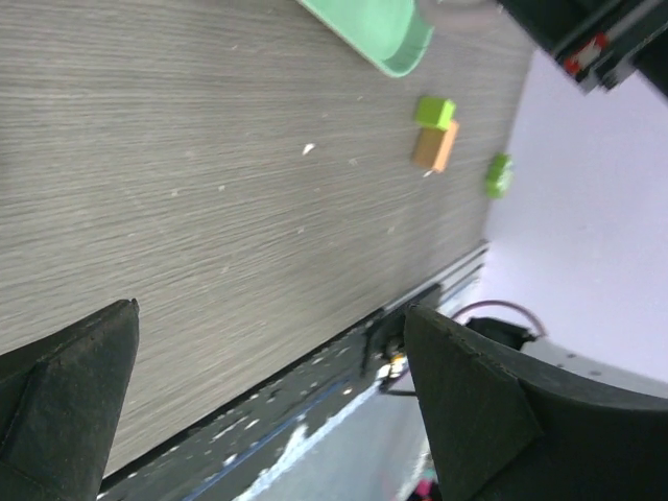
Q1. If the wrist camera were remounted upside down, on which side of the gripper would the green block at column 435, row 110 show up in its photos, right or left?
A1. left

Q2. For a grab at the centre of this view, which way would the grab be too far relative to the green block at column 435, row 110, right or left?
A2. left

